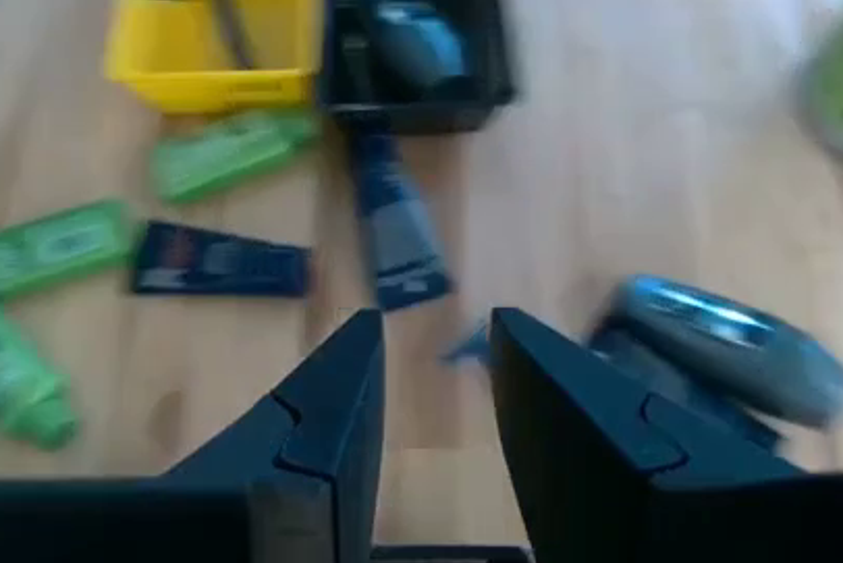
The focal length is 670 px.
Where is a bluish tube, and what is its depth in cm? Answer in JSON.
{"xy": [399, 244], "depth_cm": 36.8}
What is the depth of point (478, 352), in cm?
35.5
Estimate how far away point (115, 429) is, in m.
0.343
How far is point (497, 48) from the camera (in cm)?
38.5
